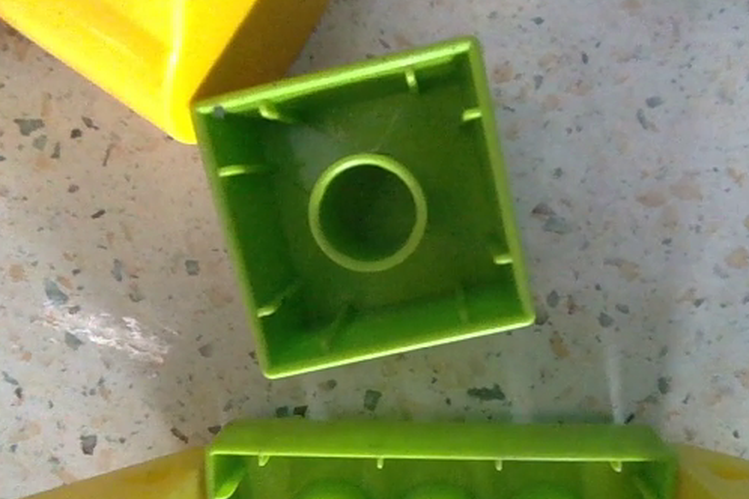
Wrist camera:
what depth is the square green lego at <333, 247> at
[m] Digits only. 0.067
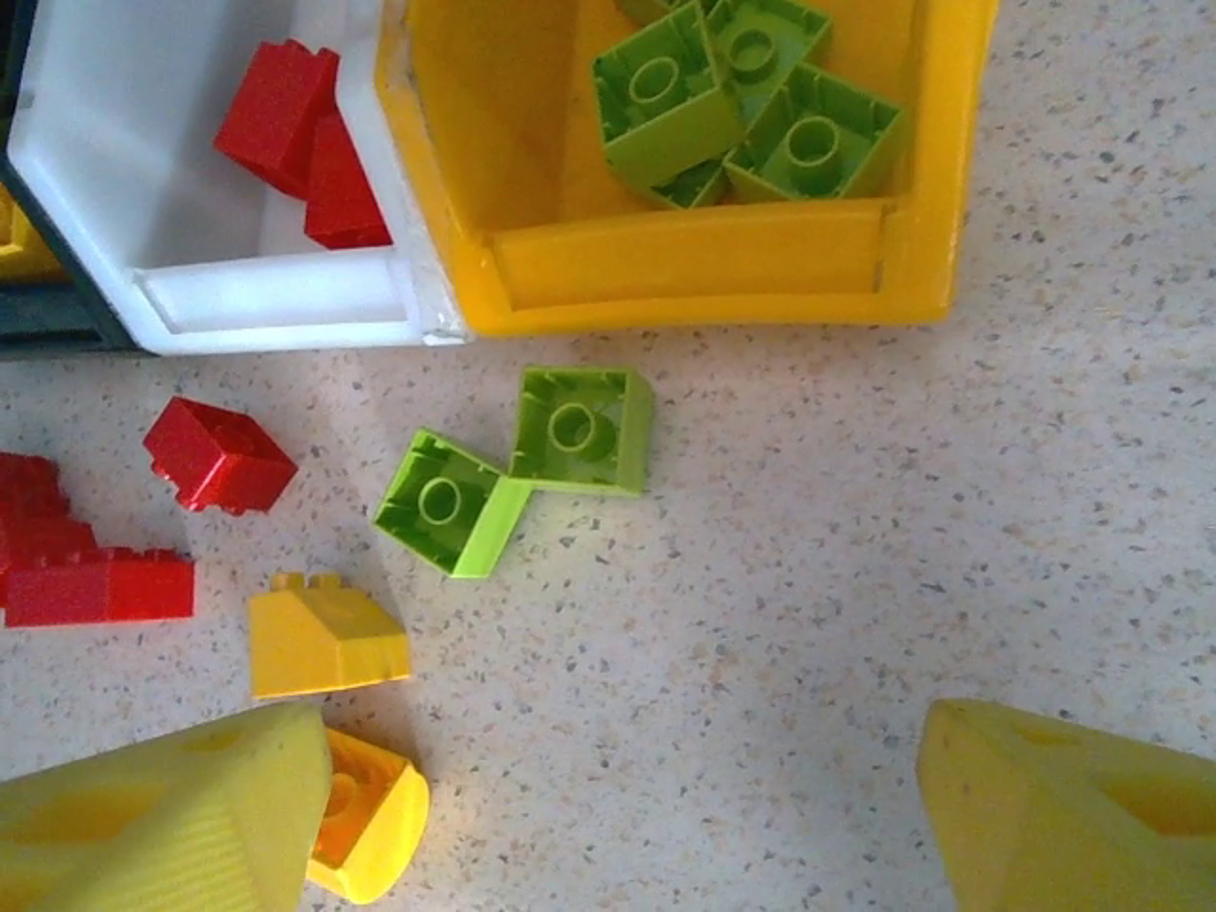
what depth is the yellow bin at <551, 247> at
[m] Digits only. 0.178
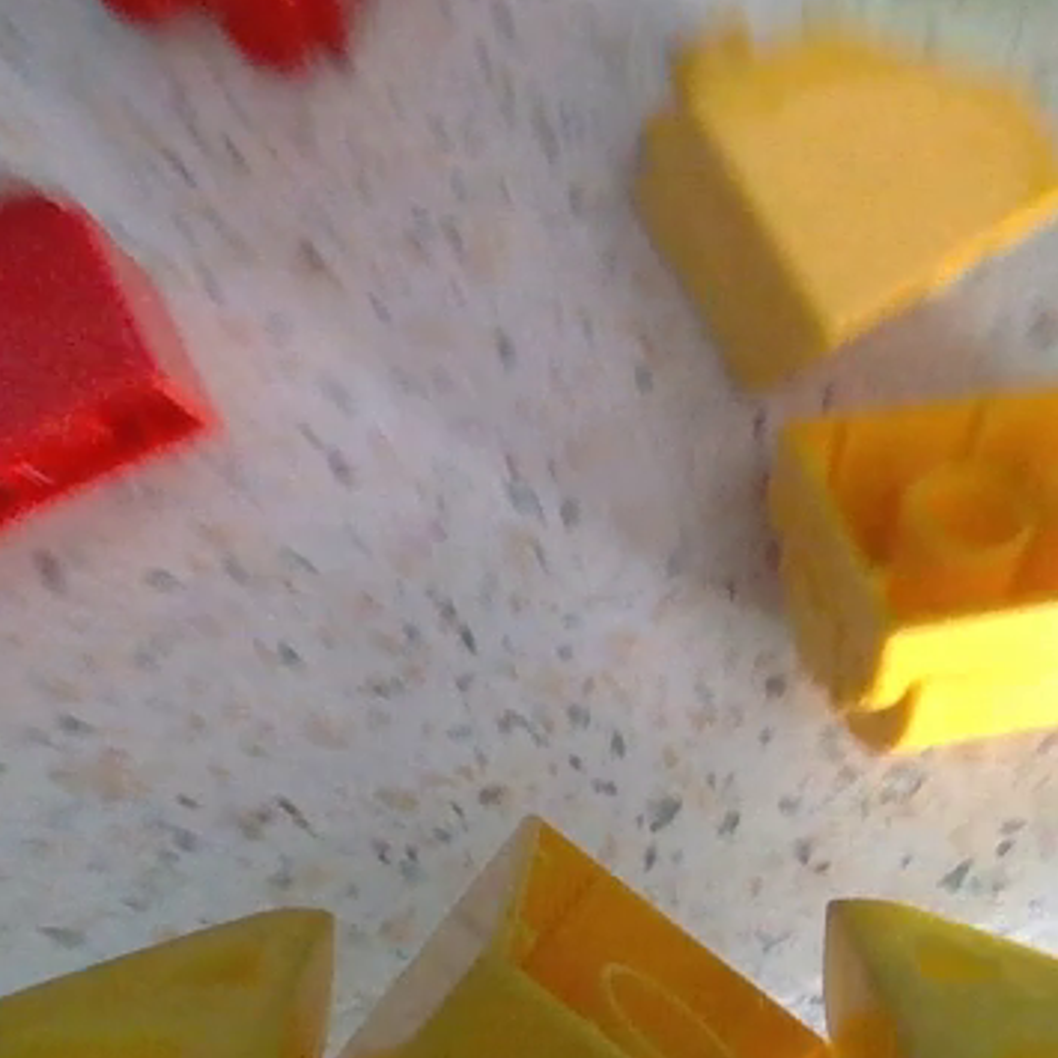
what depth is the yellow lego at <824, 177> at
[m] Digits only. 0.113
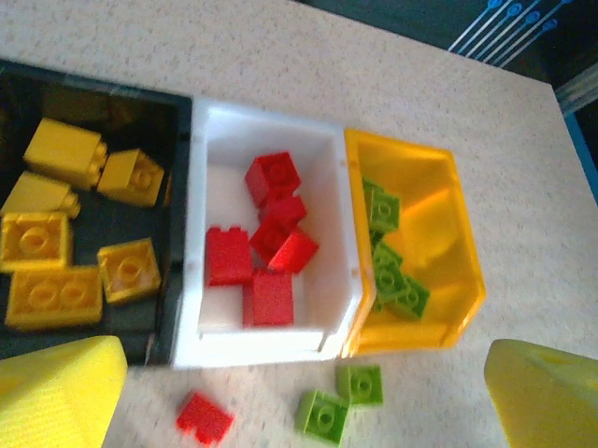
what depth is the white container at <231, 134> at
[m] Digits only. 0.285
